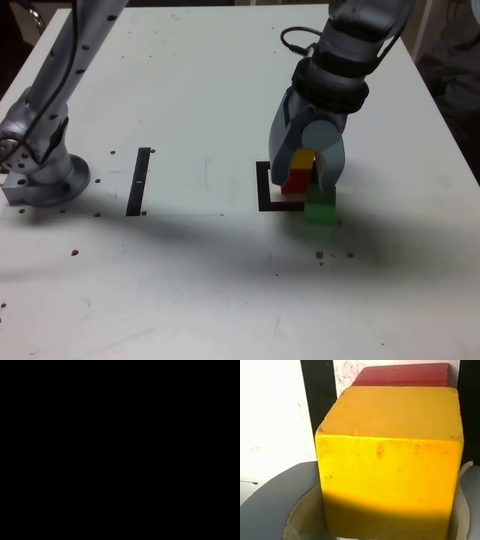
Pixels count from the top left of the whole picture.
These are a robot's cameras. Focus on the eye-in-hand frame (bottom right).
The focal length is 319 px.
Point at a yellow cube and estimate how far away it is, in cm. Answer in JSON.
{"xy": [390, 464], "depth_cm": 9.1}
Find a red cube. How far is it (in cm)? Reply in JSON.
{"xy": [403, 374], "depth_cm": 14.1}
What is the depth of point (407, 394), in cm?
11.1
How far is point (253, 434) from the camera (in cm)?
20.6
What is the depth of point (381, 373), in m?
0.146
